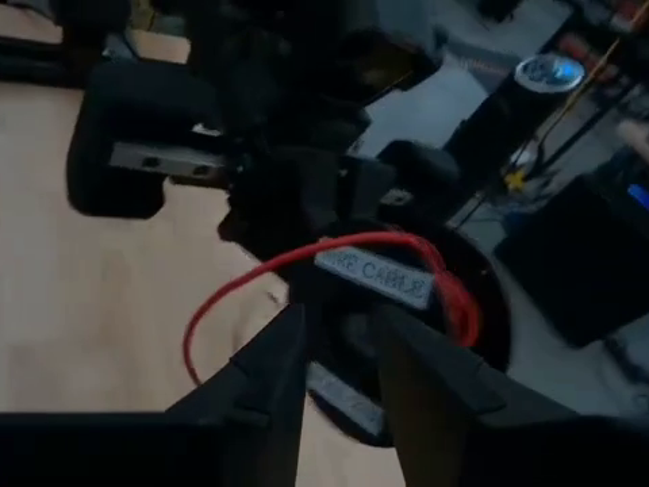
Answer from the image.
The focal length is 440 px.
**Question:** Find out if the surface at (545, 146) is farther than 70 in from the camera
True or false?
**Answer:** True

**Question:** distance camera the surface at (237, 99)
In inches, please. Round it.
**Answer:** About 8 in

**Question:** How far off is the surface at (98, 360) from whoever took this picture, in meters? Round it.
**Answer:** About 0.39 m

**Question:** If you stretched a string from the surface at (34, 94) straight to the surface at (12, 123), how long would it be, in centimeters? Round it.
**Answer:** About 7 cm

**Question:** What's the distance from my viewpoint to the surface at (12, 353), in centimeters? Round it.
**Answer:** About 36 cm

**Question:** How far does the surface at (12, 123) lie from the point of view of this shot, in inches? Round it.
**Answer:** About 20 in

